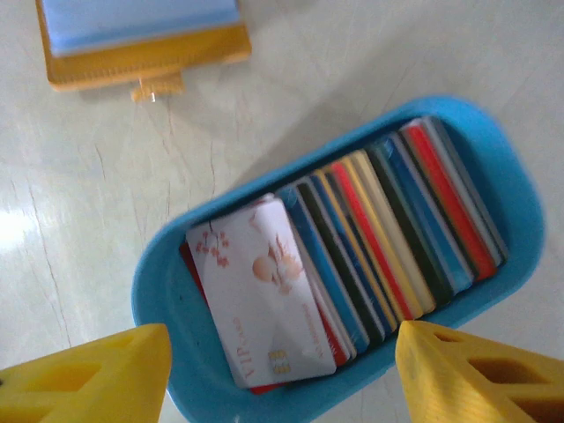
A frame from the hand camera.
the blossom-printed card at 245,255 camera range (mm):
168
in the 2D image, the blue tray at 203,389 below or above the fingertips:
below
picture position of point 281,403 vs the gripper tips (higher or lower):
lower
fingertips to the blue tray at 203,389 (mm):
86
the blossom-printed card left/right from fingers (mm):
left 18
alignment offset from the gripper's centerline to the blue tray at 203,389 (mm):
left 36 / down 69
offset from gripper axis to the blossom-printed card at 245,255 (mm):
left 18 / down 20
